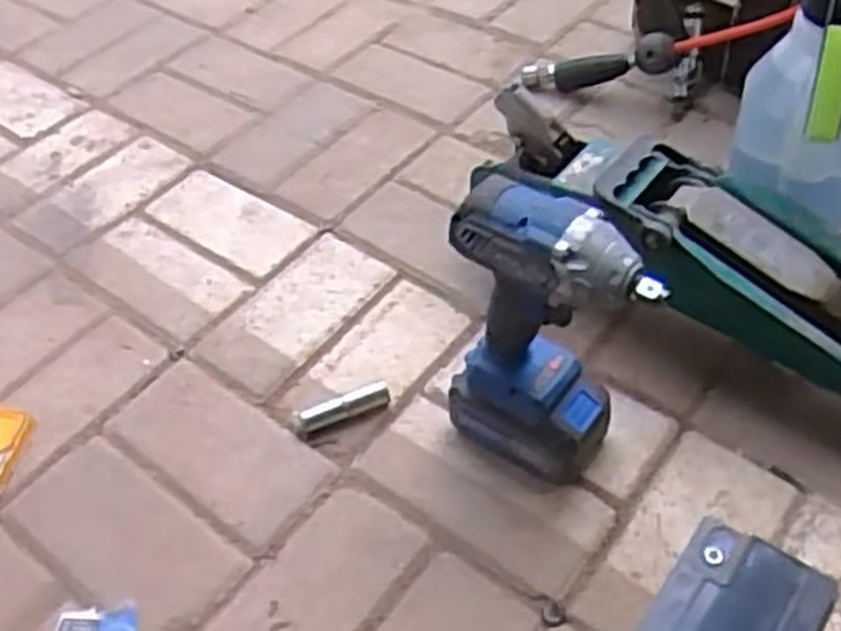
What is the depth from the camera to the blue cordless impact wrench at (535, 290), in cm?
65.9
